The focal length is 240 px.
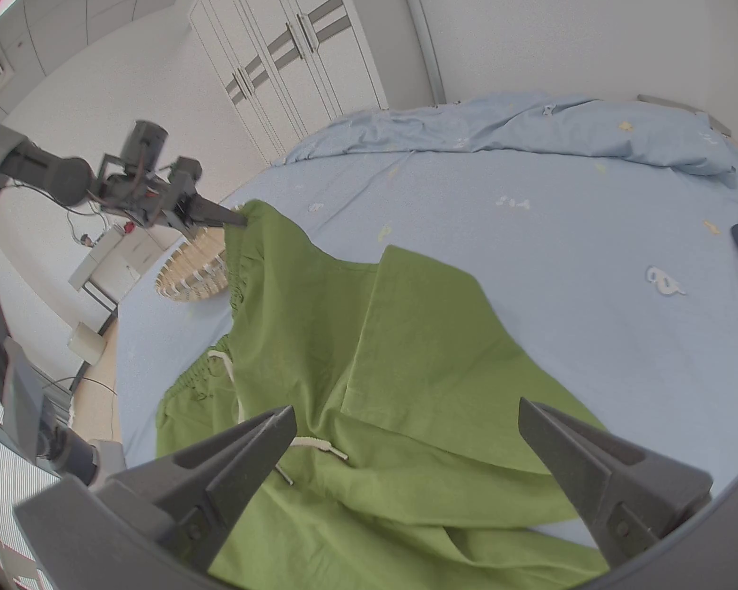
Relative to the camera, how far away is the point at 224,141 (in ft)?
6.533

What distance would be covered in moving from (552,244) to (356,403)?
0.273m

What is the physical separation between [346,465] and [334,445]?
21mm

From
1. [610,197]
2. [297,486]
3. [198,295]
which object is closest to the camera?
[297,486]

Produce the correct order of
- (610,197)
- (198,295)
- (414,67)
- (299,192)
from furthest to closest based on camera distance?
(414,67) → (299,192) → (198,295) → (610,197)

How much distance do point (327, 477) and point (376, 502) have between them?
4.1 centimetres

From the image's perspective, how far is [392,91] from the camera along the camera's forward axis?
1.028 meters

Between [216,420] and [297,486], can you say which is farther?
[216,420]

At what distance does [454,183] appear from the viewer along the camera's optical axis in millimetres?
397

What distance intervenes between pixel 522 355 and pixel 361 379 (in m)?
0.132

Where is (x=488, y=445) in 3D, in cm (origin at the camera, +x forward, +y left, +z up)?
(14.1, -7.9, -10.5)

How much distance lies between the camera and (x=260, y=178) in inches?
40.54

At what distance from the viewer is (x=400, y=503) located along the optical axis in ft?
0.426

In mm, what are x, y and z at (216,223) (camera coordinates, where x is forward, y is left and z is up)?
(280, 194, 88)

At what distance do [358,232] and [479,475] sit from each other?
359mm

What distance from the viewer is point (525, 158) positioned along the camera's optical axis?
1.264ft

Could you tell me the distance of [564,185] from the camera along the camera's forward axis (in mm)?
295

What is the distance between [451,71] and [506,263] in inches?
62.35

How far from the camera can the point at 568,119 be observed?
34.2 cm

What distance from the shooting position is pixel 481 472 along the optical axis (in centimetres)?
12.9

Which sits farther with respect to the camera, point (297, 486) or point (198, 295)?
point (198, 295)

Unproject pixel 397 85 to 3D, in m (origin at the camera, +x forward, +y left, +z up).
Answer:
(1.035, -0.119, 1.103)
